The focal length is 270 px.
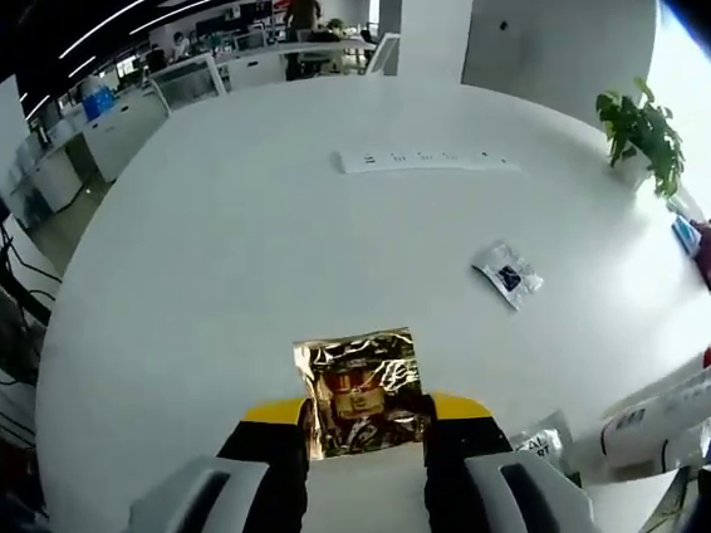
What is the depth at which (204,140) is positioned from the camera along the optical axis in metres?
0.412

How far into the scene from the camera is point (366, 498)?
11.8 centimetres

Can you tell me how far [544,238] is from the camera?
0.851 ft

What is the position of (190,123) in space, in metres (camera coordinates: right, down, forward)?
(-0.402, -0.355, 0.491)

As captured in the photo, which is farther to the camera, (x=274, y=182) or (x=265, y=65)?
(x=265, y=65)

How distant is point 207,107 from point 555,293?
2.818ft

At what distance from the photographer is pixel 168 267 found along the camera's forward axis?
0.225 meters

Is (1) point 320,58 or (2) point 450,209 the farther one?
(1) point 320,58

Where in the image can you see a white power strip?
[428,161]

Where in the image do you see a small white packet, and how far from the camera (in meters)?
[509,275], 0.222 meters

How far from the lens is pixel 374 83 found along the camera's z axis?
62.7 cm

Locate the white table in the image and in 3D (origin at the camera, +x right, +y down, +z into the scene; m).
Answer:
(258,252), at (-0.091, -0.014, 0.237)

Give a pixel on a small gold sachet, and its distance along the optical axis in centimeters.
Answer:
(359,394), 11.7 centimeters

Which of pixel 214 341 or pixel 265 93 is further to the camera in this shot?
pixel 265 93

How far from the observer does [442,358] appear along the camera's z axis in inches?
7.00

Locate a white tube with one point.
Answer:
(661, 416)

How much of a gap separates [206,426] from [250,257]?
0.501 ft

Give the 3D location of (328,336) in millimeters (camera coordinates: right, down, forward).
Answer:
(-20, 51, 189)

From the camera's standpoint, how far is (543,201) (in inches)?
12.04

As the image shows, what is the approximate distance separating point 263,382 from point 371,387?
8.9cm

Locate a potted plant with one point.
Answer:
[641, 128]

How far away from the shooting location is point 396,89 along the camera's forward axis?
58.8cm

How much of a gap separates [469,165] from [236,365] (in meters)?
0.377
